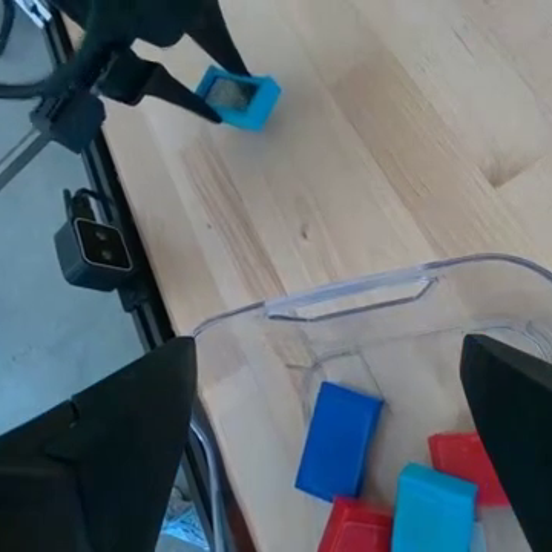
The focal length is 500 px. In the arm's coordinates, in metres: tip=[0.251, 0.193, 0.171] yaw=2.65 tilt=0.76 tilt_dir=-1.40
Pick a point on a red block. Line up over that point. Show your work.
Red block: at (359, 523)
Going straight down, the gripper lands at: (480, 371)
Error right in the image ≈ -0.057 m
Error up in the image ≈ -0.076 m
Image right, in the arm's axes = (cos(yaw), sin(yaw)) = (cos(2.65), sin(2.65)) = (-0.882, 0.472)
Image up, in the arm's axes = (-sin(yaw), cos(yaw)) = (-0.472, -0.882)
Move = error right × image right + error up × image up = -0.057 × (-0.882, 0.472) + (-0.076) × (-0.472, -0.882) = (0.086, 0.040) m
Target = tip + move = (0.251, 0.193) + (0.086, 0.040) = (0.337, 0.233) m
Distance to move = √(0.086² + 0.040²) = 0.095 m
Lined up before the move (within 0.02 m)? 0.095 ≥ 0.02, so no
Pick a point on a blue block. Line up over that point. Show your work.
Blue block: at (345, 411)
Going straight down, the gripper lands at: (480, 371)
Error right in the image ≈ -0.070 m
Error up in the image ≈ -0.022 m
Image right, in the arm's axes = (cos(yaw), sin(yaw)) = (cos(2.65), sin(2.65)) = (-0.882, 0.472)
Image up, in the arm's axes = (-sin(yaw), cos(yaw)) = (-0.472, -0.882)
Move = error right × image right + error up × image up = -0.070 × (-0.882, 0.472) + (-0.022) × (-0.472, -0.882) = (0.072, -0.014) m
Target = tip + move = (0.251, 0.193) + (0.072, -0.014) = (0.323, 0.179) m
Distance to move = √(0.072² + (-0.014)²) = 0.073 m
Lined up before the move (within 0.02 m)? 0.073 ≥ 0.02, so no
